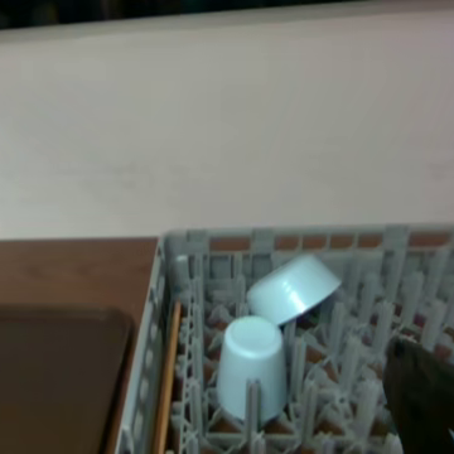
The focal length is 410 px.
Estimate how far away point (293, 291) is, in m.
0.46
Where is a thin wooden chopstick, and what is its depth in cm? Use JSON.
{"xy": [175, 313], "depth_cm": 55.9}
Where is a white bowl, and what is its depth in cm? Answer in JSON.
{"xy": [294, 289], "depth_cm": 45.7}
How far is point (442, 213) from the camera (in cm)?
71.3
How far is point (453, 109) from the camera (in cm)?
63.4
